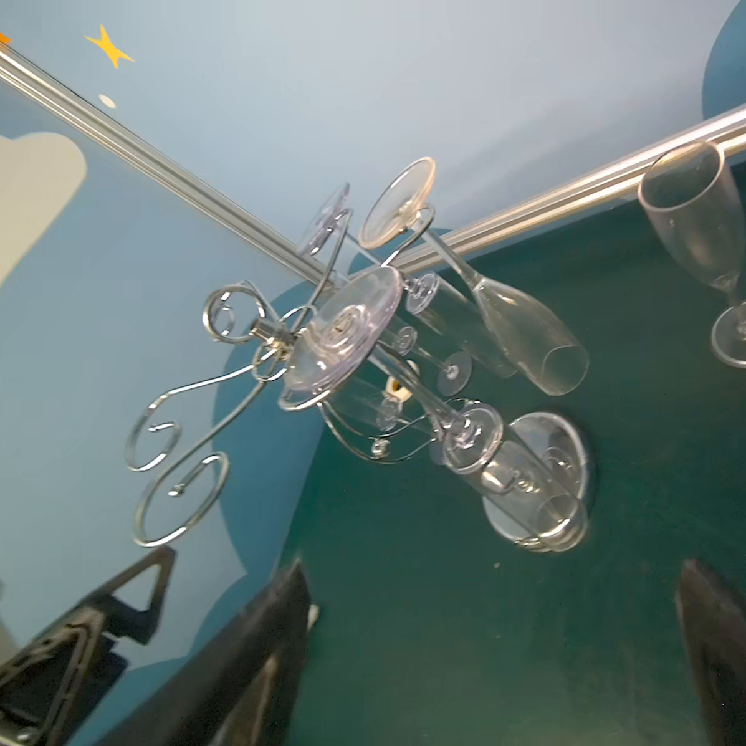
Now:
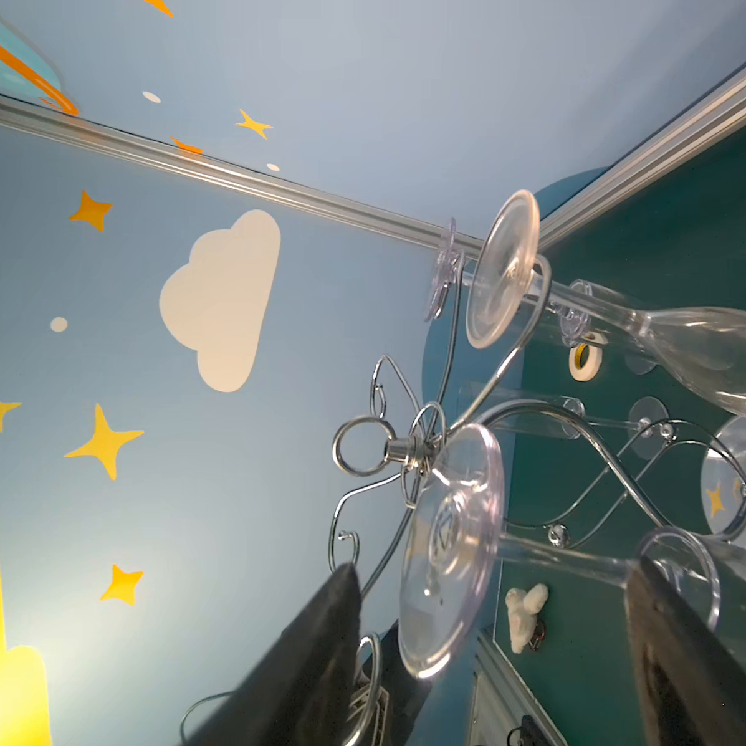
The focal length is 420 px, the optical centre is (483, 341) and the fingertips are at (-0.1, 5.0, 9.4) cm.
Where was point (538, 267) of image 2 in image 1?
[424, 210]
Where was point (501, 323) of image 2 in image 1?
[394, 236]
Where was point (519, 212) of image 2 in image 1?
[420, 170]
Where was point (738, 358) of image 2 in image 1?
[535, 338]
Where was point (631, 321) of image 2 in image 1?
[472, 279]
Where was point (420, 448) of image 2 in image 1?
[285, 334]
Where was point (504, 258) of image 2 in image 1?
[402, 199]
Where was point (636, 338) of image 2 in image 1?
[472, 292]
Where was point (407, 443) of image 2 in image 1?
[275, 326]
